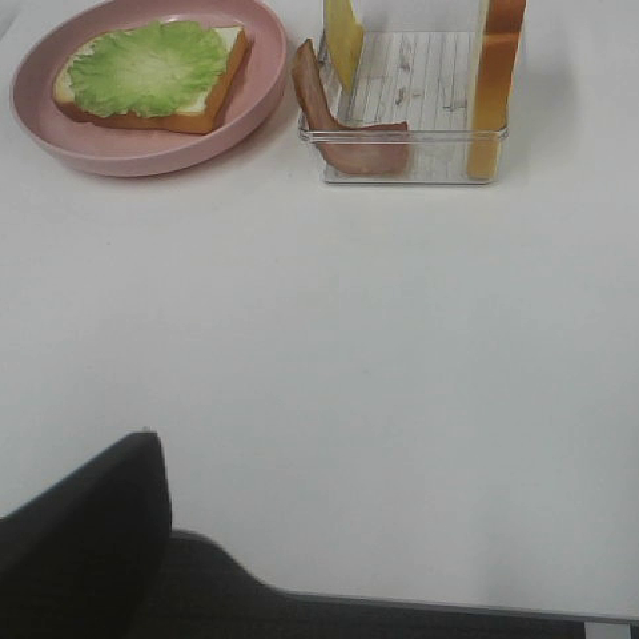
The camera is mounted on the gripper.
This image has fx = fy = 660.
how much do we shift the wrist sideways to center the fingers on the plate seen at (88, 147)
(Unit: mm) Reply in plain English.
I need to move sideways to line up with the plate seen at (88, 147), and the move is 216mm to the left.
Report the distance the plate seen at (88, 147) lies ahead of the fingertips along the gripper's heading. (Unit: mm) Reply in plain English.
The remaining forward travel before the fingers are even with the plate seen at (88, 147) is 388mm.
